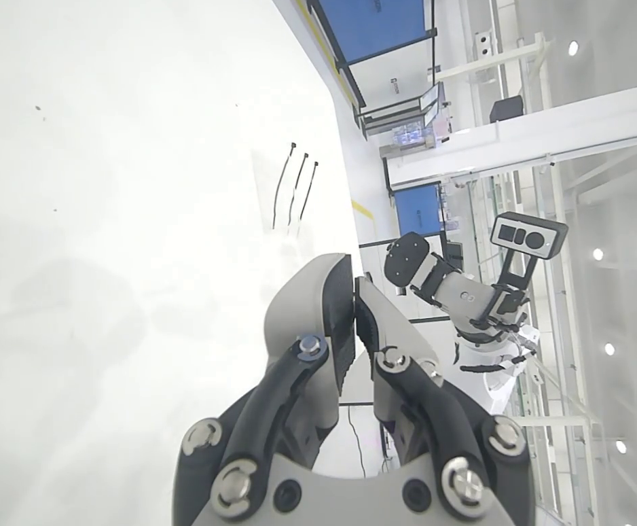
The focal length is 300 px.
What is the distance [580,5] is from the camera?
10.156 feet

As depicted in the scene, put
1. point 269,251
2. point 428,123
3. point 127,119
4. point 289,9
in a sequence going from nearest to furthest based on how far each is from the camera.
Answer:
point 127,119, point 269,251, point 289,9, point 428,123

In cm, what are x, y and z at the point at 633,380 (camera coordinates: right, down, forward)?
(375.5, 139.1, 317.4)

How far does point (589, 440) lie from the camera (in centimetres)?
348.4

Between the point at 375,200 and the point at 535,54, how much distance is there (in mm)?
2315

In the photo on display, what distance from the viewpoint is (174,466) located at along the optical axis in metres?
0.206

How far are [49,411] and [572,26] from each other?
5.138 m

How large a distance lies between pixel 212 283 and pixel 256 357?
8.9 centimetres

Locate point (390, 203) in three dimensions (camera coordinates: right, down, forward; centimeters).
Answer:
(81.5, -64.3, 320.9)

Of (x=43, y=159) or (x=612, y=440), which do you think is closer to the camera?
(x=43, y=159)

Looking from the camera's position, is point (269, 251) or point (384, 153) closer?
point (269, 251)

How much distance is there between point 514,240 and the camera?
0.306m

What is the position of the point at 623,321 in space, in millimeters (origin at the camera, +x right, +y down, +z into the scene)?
(3625, 680, 3189)

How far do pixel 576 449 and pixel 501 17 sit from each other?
5.743 meters

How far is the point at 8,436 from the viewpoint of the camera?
136 millimetres

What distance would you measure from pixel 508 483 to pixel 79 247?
20.1 cm

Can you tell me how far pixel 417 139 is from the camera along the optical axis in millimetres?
2938

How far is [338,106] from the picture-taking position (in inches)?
81.13

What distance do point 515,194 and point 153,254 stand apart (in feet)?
14.923

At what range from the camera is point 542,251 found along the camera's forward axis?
0.937 ft

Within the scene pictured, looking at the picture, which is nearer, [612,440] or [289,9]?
[289,9]

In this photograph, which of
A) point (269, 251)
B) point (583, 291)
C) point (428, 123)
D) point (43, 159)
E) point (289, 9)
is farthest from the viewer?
point (583, 291)

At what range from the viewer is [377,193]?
279.9 centimetres
